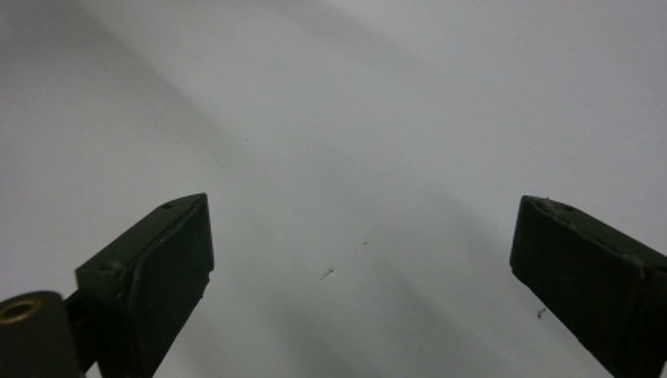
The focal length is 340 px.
(1) How far is pixel column 178, row 317 to pixel column 117, row 87 (mm)? No need to be exact.
Solution: approx. 152 mm
(2) Estimate the depth separation of pixel column 117, row 87 relative to pixel column 315, row 213. Answer in mm. No need to be exact.
Solution: approx. 34 mm
(3) Need depth of pixel column 431, row 66 from the camera. Answer in mm. No need to be exact.
Solution: approx. 185 mm
